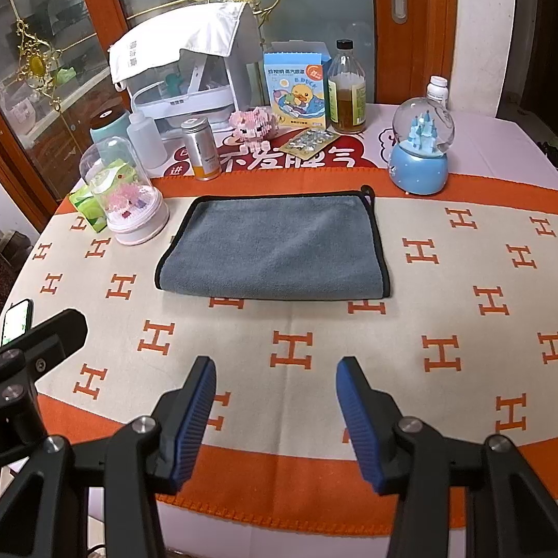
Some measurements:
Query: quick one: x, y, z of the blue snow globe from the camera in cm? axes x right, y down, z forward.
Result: (21.8, -23.6, 39.3)
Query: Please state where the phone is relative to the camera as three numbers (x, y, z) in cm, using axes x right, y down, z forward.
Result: (-46.3, 6.8, 42.4)
